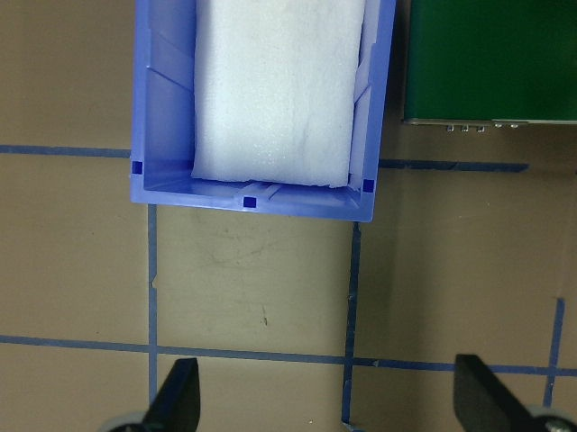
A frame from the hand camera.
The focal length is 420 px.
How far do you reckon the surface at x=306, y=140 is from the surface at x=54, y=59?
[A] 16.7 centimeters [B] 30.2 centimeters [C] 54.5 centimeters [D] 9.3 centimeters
[B]

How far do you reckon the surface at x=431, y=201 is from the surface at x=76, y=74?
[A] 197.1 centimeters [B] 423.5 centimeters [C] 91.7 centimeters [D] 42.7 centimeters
[D]

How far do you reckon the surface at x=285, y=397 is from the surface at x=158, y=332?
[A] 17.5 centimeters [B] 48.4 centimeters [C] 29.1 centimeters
[A]

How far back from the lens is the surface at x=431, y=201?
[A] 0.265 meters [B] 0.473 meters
[B]

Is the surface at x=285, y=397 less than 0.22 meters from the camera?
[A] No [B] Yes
[A]

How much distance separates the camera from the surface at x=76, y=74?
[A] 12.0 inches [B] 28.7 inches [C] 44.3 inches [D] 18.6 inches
[D]

